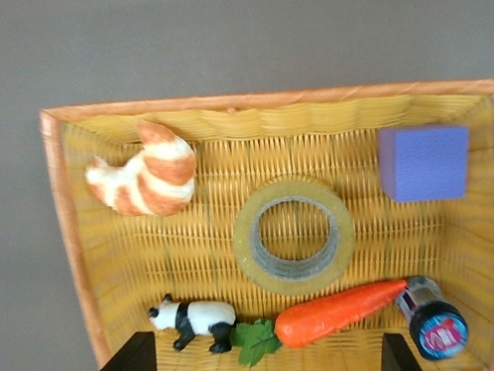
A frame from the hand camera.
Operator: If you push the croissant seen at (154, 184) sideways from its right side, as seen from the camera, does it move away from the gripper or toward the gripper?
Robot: away from the gripper
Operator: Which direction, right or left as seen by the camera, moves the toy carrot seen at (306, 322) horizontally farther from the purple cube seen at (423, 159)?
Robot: left
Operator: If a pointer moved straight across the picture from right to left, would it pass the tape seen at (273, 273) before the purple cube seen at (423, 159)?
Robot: no
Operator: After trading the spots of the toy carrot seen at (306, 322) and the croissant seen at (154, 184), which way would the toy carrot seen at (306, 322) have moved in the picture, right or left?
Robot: left
